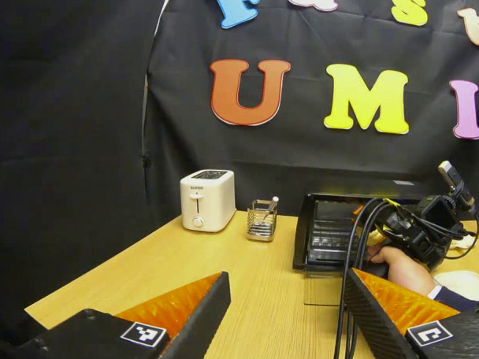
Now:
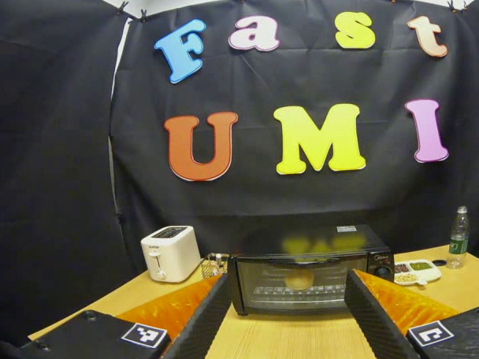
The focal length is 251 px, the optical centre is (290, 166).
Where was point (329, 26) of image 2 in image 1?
[386, 0]
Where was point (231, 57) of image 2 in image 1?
[288, 11]
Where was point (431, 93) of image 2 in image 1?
[472, 77]
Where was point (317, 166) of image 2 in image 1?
[364, 124]
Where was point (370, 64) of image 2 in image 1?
[420, 41]
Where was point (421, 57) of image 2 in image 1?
[466, 44]
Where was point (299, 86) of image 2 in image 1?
[354, 47]
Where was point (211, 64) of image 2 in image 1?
[267, 15]
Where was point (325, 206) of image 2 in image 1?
[366, 165]
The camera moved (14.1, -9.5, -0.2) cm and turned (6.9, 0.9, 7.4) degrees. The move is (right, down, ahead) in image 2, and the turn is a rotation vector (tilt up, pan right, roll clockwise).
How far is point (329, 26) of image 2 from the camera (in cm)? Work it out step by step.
Match in image 1: (386, 0)
Lens distortion: too large to triangulate
Estimated depth: about 96.2 cm
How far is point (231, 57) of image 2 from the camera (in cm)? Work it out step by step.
Match in image 1: (288, 11)
Lens distortion: too large to triangulate
Estimated depth: about 94.5 cm
